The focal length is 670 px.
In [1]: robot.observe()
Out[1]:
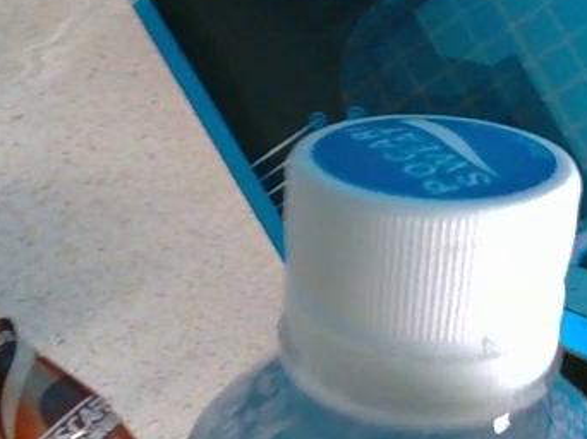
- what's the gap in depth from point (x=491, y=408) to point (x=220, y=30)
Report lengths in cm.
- 66.9 centimeters
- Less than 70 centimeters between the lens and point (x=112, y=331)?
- yes
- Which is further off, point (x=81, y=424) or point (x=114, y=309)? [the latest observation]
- point (x=114, y=309)
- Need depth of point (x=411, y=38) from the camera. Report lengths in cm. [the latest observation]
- 67.8 centimeters
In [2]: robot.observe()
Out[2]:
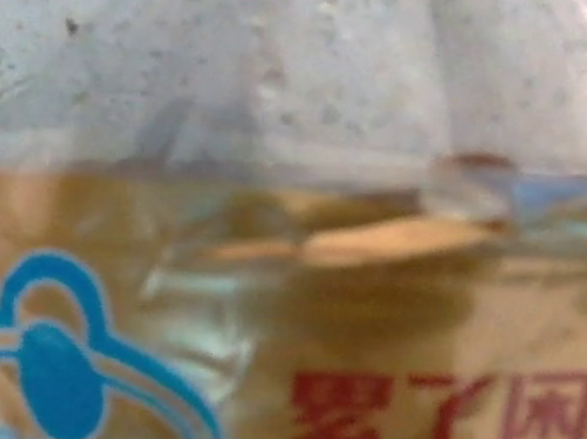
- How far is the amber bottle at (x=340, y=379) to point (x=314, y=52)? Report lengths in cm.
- 5.1 centimeters
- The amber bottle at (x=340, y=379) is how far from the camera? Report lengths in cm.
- 5.5 centimeters
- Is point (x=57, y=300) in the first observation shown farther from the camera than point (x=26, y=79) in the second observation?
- yes
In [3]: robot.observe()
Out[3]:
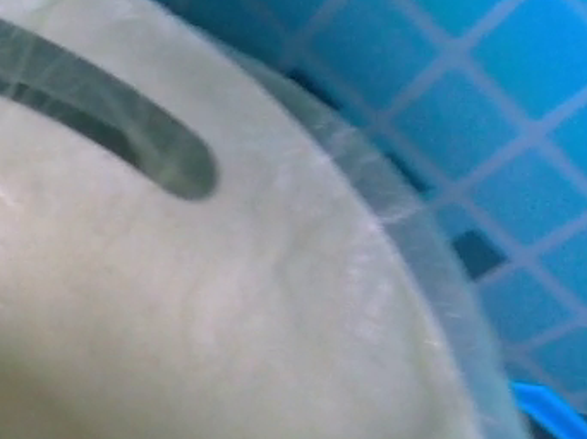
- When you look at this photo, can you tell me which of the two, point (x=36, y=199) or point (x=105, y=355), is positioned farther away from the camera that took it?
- point (x=105, y=355)
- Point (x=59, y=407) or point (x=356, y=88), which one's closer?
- point (x=356, y=88)
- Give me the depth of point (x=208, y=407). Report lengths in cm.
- 23.9 centimeters
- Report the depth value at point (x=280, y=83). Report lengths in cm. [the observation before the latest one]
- 9.0 centimeters
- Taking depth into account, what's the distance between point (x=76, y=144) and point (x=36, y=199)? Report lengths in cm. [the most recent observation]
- 2.8 centimeters
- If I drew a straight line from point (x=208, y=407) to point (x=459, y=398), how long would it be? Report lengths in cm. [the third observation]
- 9.9 centimeters
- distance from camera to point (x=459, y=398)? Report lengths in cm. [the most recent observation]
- 17.7 centimeters
